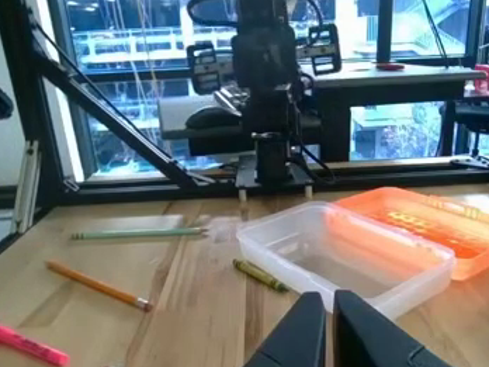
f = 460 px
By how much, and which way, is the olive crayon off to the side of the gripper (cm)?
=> 3.3 centimetres left
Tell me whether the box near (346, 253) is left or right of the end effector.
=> right
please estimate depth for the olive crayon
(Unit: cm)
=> 48.1 centimetres
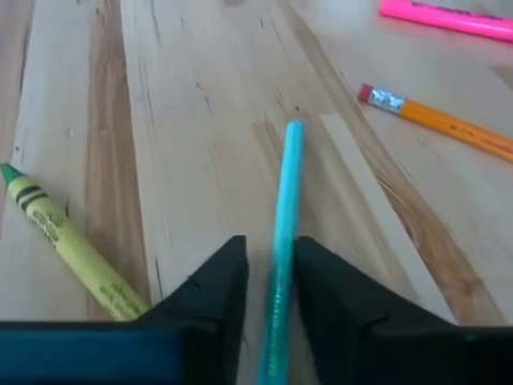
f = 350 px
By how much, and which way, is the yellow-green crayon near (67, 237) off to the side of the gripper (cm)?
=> 6.3 centimetres left
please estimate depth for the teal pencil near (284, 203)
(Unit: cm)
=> 11.4 centimetres
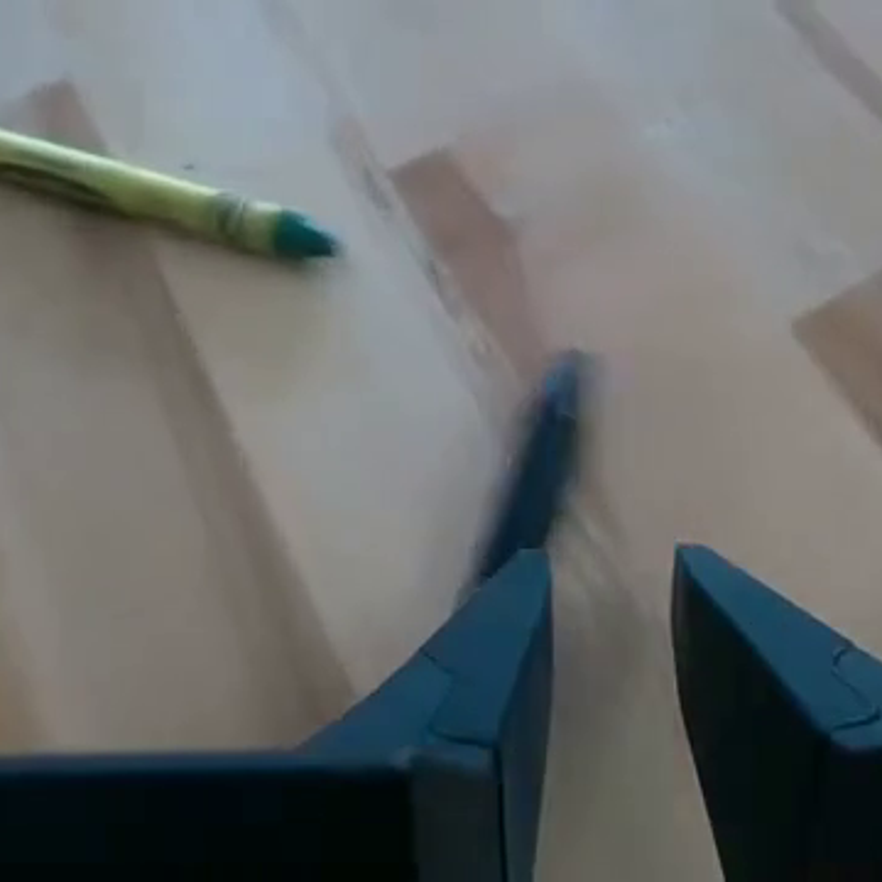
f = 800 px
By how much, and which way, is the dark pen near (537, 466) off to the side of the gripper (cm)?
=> 1.0 centimetres left
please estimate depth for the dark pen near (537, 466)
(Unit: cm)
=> 12.3 centimetres
